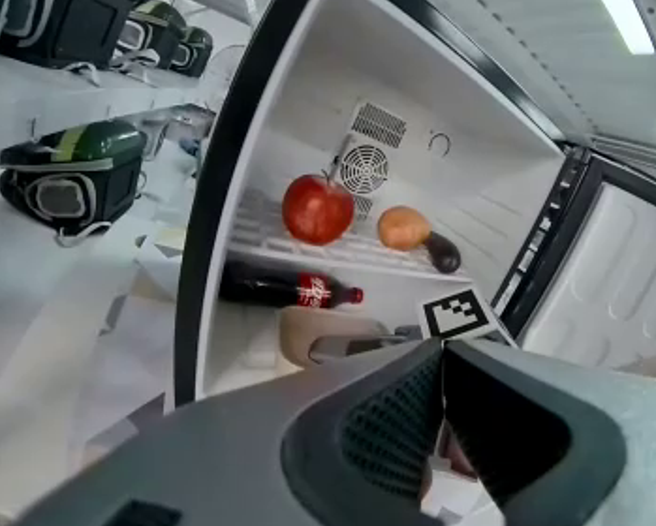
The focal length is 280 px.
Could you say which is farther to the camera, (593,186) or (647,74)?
(647,74)

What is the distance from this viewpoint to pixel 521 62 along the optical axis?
2.207 meters

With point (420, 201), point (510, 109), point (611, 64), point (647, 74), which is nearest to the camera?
point (510, 109)

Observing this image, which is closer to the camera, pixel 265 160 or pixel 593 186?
pixel 593 186

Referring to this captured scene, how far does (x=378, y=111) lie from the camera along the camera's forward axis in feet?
1.309

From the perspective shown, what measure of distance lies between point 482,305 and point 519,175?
10.05 inches

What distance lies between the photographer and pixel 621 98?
64.78 inches

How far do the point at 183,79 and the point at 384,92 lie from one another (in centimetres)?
142.3

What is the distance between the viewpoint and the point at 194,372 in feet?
0.986

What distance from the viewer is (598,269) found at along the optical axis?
0.866 feet

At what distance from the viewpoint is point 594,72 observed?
63.19 inches

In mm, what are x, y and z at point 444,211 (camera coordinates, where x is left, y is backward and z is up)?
(-210, -486, 93)

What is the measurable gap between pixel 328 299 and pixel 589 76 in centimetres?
360.2

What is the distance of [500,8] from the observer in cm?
168.3

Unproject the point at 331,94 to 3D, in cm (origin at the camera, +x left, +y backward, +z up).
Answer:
(0.8, -36.8, 23.4)

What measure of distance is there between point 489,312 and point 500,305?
0.190m

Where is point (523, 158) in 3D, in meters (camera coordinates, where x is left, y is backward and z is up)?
(-0.287, -0.336, 0.154)

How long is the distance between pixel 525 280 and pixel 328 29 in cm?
40.3

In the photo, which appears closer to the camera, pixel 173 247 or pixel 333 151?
pixel 333 151

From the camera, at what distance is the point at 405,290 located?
553 millimetres

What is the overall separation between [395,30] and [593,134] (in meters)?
4.842

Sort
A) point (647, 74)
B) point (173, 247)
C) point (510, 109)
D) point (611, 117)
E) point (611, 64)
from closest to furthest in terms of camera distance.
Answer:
point (510, 109) → point (173, 247) → point (647, 74) → point (611, 64) → point (611, 117)

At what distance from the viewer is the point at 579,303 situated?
28.7 cm
